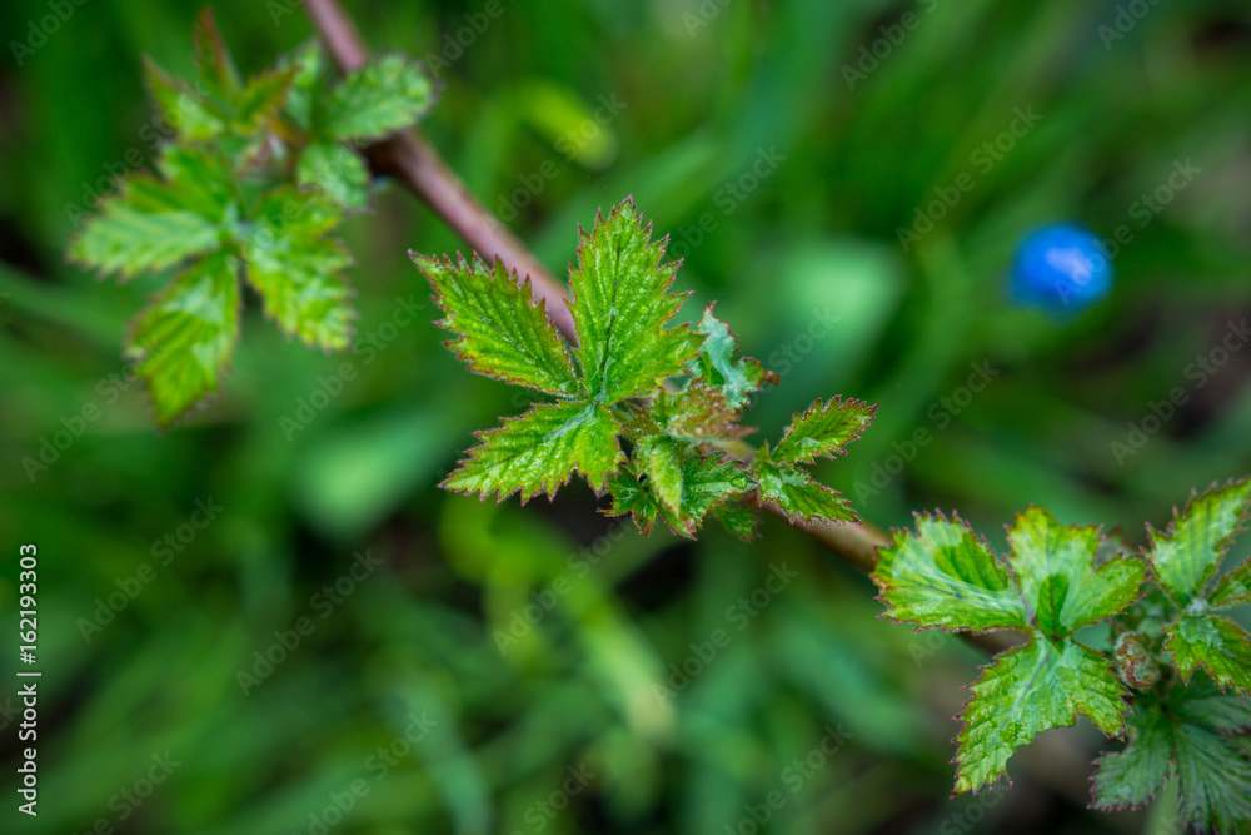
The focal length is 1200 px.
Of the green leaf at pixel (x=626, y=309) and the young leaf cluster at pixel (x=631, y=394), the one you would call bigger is the young leaf cluster.
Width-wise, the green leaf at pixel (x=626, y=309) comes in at 0.015 meters.
